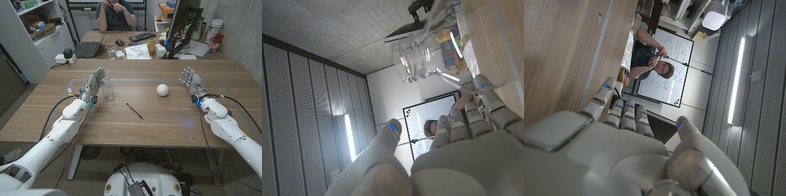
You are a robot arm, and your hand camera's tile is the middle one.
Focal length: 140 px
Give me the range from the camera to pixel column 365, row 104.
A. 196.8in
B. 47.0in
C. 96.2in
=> C
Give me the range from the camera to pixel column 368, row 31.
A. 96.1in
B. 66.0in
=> B
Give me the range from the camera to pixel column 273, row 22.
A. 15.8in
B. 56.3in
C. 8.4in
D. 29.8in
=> B
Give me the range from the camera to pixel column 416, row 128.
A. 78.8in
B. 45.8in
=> A
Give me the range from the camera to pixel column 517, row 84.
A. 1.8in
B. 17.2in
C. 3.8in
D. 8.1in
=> D
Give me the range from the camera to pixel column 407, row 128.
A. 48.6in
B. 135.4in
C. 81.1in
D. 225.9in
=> C
